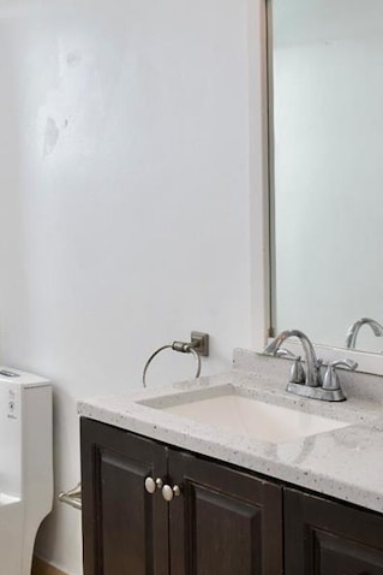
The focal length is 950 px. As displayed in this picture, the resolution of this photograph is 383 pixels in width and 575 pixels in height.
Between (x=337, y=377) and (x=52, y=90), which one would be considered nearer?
(x=337, y=377)

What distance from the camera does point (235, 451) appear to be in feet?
6.09

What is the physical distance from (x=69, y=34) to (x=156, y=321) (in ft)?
3.33

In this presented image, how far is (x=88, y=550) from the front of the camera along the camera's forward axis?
230cm

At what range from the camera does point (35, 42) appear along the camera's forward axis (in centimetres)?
325

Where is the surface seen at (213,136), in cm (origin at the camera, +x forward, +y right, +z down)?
(256, 6, -41)

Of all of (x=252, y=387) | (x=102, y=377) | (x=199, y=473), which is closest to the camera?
(x=199, y=473)

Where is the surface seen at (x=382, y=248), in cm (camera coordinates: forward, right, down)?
(221, 44, -9)

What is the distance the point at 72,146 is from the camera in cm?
312

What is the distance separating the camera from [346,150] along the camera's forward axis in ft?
7.37

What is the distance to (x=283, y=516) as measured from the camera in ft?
5.83

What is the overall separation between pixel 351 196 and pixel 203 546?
0.86 metres

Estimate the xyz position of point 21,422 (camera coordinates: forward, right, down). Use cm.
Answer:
(321, -58, 46)

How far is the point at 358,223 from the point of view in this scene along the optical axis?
225 centimetres

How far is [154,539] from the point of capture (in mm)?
2094

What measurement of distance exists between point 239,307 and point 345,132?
562 mm

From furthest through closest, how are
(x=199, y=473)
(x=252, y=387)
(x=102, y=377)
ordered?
(x=102, y=377) > (x=252, y=387) > (x=199, y=473)

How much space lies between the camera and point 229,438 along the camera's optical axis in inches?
75.8

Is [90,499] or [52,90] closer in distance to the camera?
[90,499]

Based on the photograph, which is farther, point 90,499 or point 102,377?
point 102,377

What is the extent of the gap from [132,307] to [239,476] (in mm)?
1129

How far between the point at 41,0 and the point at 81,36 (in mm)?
292

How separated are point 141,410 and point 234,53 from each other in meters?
0.97
